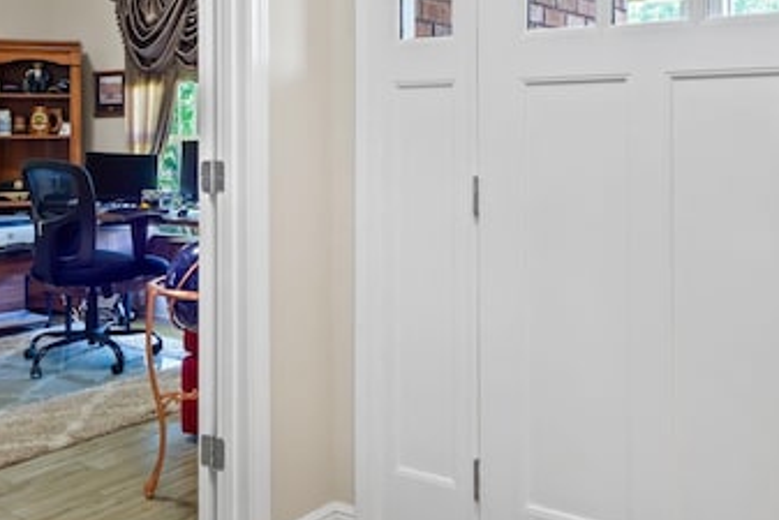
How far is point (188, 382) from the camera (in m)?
2.961
